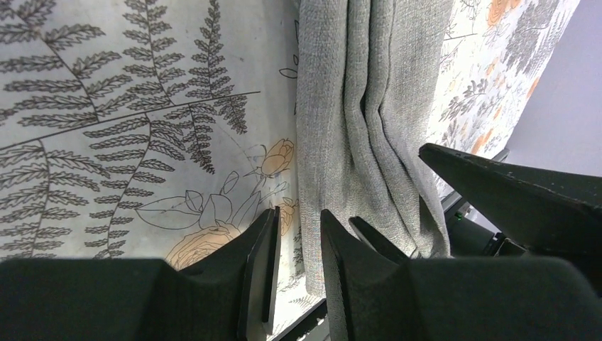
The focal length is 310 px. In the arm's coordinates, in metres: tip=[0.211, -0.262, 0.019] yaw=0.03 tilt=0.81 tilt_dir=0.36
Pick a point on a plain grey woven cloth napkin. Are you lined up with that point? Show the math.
Plain grey woven cloth napkin: at (370, 42)
Spot straight below the gripper: (283, 202)
Offset right in the picture ~ 0.033 m
Offset up in the picture ~ 0.074 m
Picture right, in the arm's axes = (cos(yaw), sin(yaw)) = (cos(0.03), sin(0.03)) = (1.000, 0.030)
Picture up, in the arm's axes = (-sin(yaw), cos(yaw)) = (-0.030, 1.000)
Move = offset right * picture right + offset up * picture up = 0.033 * (1.000, 0.030) + 0.074 * (-0.030, 1.000) = (0.031, 0.075) m
Target = tip + move = (0.211, -0.262) + (0.031, 0.075) = (0.242, -0.187) m
Distance to move = sqrt(0.031**2 + 0.075**2) = 0.081 m
Lined up (within 0.02 m)? 0.081 >= 0.02, so no
